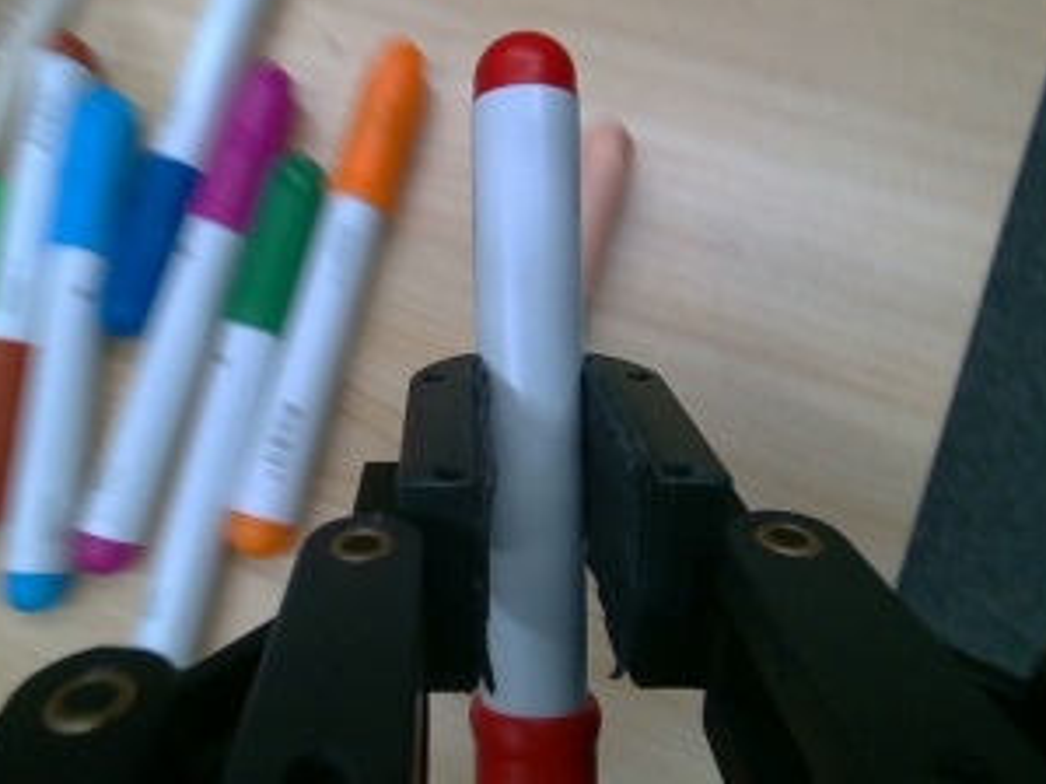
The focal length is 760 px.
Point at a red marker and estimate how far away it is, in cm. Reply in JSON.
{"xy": [533, 715], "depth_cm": 9.6}
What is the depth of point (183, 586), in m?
0.177
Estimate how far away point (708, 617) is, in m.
0.078
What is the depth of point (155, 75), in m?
0.219
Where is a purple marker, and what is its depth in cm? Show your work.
Location: (253, 134)
Opposite edges: (95, 570), (275, 66)
Apparent span = sqrt((275 - 95)^2 + (570 - 66)^2) = 535 px
Actual span ≈ 13.4 cm
Depth = focal length * actual span / apparent span = 760 * 13.4 / 535 = 19.0 cm
